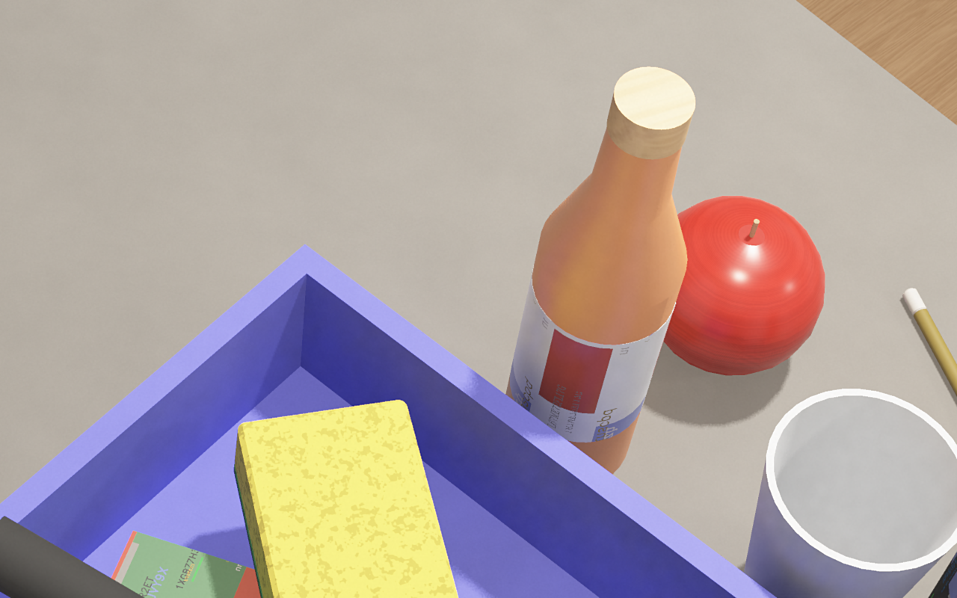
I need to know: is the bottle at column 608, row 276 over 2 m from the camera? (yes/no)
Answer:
No
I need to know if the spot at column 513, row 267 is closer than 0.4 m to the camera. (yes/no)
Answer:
No
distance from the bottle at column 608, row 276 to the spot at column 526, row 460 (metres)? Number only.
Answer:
0.099
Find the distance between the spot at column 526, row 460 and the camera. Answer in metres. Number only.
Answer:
0.846
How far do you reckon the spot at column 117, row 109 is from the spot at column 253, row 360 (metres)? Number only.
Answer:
0.194
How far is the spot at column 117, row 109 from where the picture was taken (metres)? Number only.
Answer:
1.010
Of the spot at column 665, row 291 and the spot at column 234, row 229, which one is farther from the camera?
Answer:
spot at column 234, row 229
